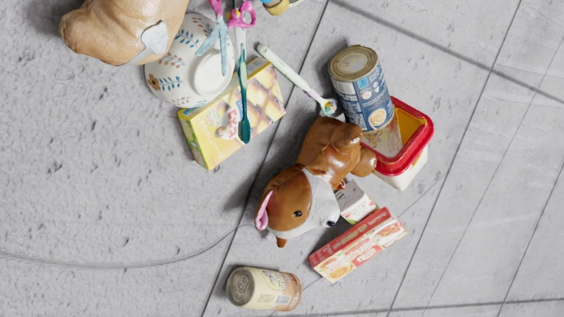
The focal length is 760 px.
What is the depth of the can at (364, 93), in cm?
110.2
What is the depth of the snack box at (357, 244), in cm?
122.5
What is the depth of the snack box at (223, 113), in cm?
97.3
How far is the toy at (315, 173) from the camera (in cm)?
107.7
